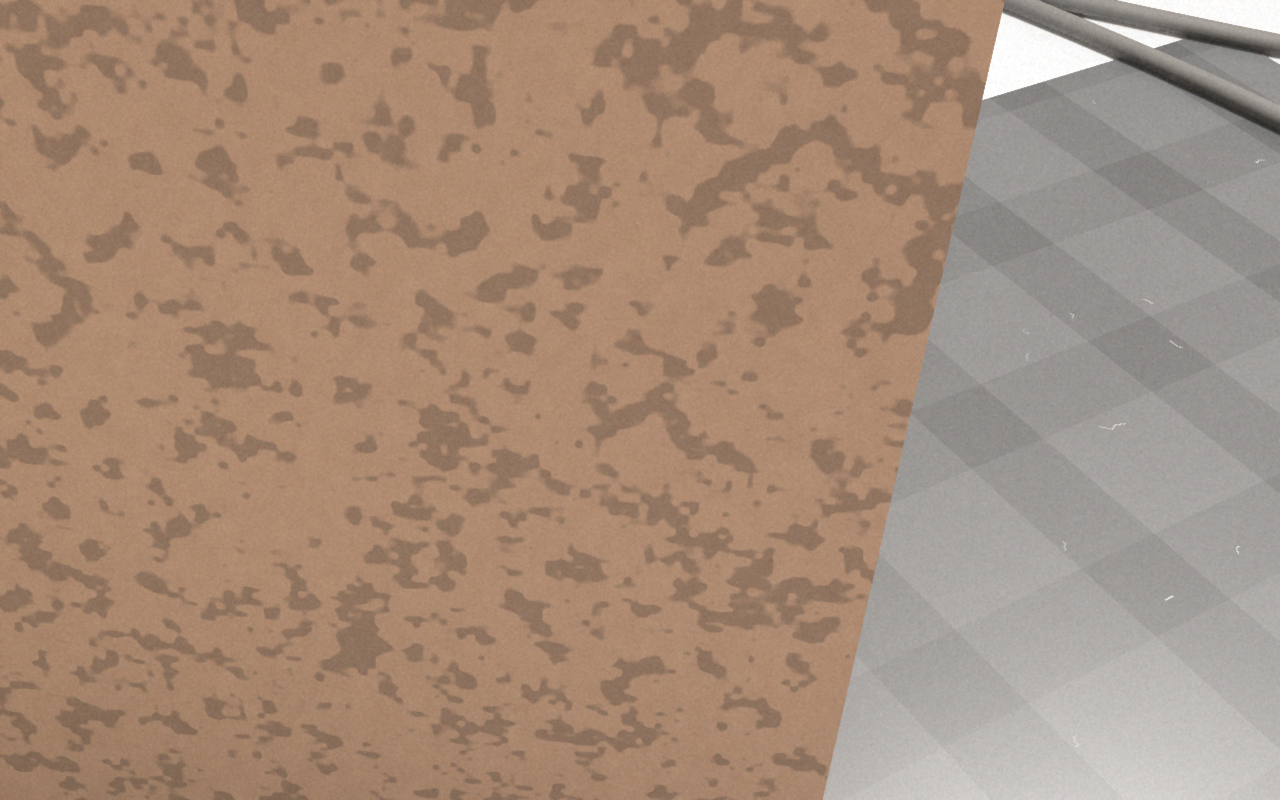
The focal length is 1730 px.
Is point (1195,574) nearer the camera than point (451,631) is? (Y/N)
N.

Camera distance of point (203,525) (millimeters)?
169

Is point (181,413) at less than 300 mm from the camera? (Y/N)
Y.

